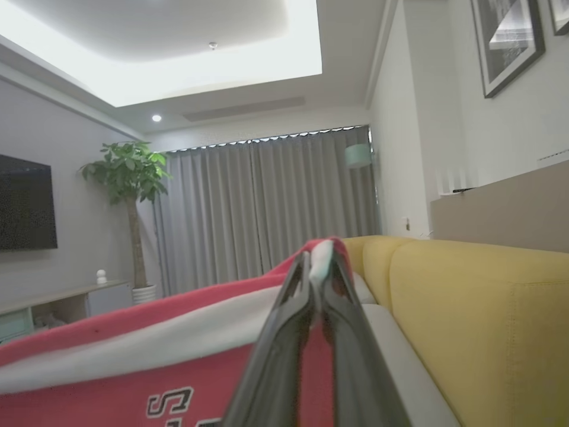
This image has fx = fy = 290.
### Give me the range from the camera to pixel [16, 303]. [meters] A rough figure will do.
Seen from the camera, pixel [16, 303] lies at a depth of 2.0 m.

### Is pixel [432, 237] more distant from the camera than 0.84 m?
yes

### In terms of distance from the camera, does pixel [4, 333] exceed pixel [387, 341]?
yes

